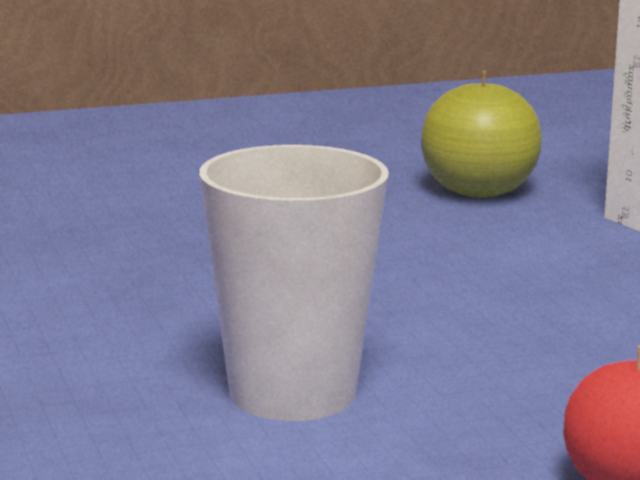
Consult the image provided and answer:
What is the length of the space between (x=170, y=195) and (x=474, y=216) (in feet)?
0.668

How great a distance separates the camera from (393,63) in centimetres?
139.7

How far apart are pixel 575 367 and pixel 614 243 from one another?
0.651ft

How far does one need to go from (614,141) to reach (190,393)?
0.373 m

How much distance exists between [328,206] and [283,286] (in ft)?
0.144

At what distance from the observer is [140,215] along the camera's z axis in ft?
3.512

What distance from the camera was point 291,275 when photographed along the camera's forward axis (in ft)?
2.464

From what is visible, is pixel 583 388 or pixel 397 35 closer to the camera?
pixel 583 388

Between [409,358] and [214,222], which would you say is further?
[409,358]

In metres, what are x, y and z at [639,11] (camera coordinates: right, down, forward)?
(0.195, -0.139, 1.014)

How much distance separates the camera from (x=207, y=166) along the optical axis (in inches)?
30.79

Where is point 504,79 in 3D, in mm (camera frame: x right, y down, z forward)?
(159, -138, 1427)

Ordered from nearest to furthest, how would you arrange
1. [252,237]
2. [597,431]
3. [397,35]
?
[597,431] → [252,237] → [397,35]

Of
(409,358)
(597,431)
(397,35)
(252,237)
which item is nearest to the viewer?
(597,431)

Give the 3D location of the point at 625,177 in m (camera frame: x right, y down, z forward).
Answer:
(0.193, -0.040, 1.050)

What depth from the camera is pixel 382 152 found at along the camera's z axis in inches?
47.74

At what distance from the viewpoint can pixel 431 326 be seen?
0.898 m

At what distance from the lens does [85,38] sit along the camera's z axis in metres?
1.304

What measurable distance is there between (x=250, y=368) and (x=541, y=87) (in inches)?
27.02

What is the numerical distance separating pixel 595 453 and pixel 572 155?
541 millimetres

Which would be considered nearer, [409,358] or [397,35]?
[409,358]

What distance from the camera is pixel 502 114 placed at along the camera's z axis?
3.527 ft

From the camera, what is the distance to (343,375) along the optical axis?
78.6cm
